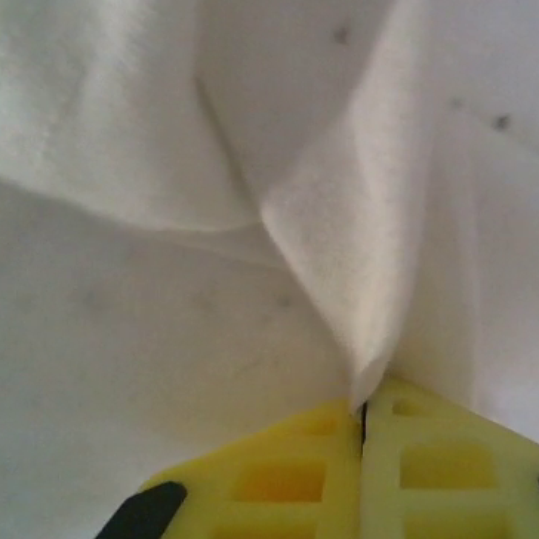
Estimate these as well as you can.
[request] Is the gripper lined up with the cream-white cloth t-shirt at (363, 285) to within 0.42 in? (yes/no)
[reply] No.
